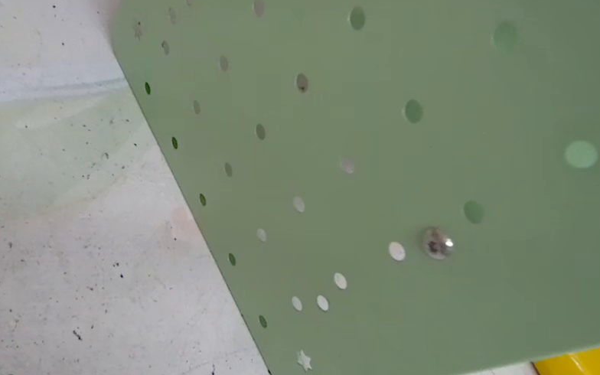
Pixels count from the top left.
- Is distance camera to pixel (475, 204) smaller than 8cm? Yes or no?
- no
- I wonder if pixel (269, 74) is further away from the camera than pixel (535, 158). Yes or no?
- yes
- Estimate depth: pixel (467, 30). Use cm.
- Maybe 13.2cm.
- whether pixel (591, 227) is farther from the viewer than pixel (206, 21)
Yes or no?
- no
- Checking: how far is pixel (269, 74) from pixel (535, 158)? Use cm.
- Around 9.3cm.
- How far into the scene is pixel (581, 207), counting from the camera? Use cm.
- The camera is 12.5cm from pixel (581, 207).
